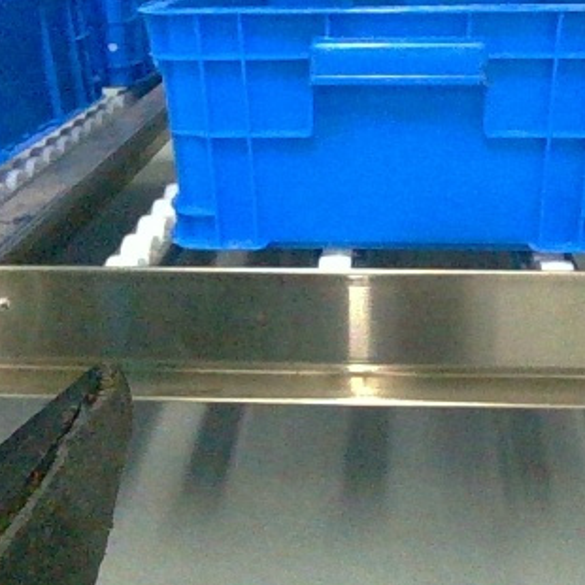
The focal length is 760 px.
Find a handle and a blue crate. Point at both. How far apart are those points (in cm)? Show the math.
Handle: pixel (404, 61), depth ≈ 45.0 cm
Blue crate: pixel (442, 99), depth ≈ 47.3 cm
Gap in the image plane ≈ 3.1 cm
Depth gap = 47.3 - 45.0 = 2.3 cm
Distance = √(gap in the image plane² + depth gap²) = √(3.1² + 2.3²) = 3.9 cm
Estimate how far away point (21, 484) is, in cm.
7.6
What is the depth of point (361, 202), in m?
0.508
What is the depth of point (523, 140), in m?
0.483
